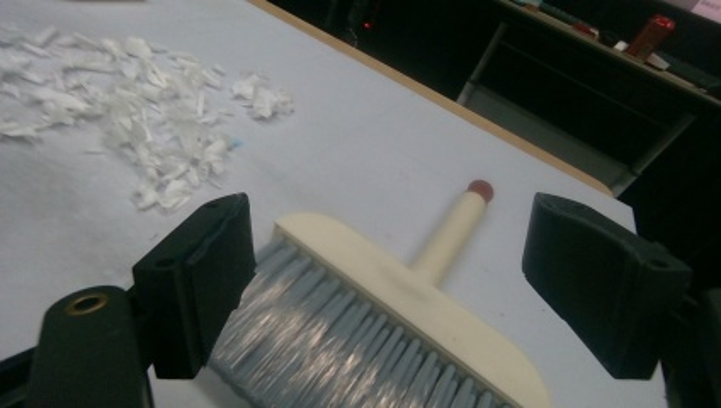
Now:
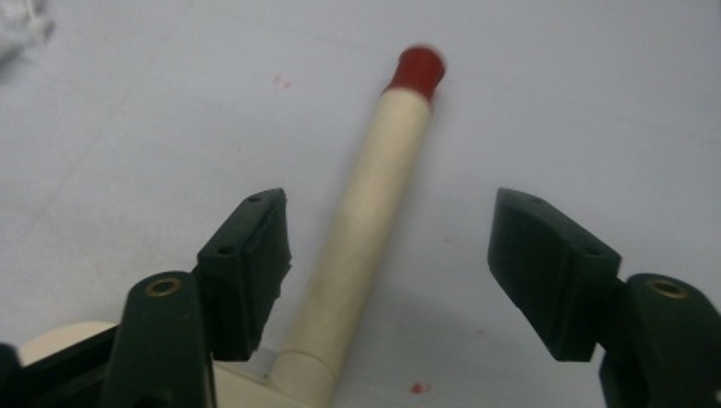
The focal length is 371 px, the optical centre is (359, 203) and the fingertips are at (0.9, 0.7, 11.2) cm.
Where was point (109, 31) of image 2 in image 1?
[320, 122]
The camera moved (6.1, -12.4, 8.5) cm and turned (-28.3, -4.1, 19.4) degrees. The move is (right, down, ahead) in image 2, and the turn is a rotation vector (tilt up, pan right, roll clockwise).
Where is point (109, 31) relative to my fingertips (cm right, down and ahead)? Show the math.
In image 1: (320, 122)
Lens distortion: small
Corrected for the turn = (320, 122) rotated by (28.3, 4.1, -19.4) degrees = (272, -88)
Shift in x = 272 - 109 = 163 px
Pixels from centre = 272 - 359 = -87 px
Depth = (focal length * move right - pixels from centre * move ahead) / shift = (371 * 6.1 - (-87) * 8.5) / 163 = (2263.1 - (-739.5)) / 163 = 3002.6 / 163 = 18.4 cm
Right of the camera ≈ -12.6 cm
Down from the camera ≈ -8.7 cm
Offset = (right, down, depth) - fingertips = (-12.6, -8.7, 18.4) - (0.9, 0.7, 11.2) = (-13.5, -9.4, 7.2) cm
Between the fingers? no
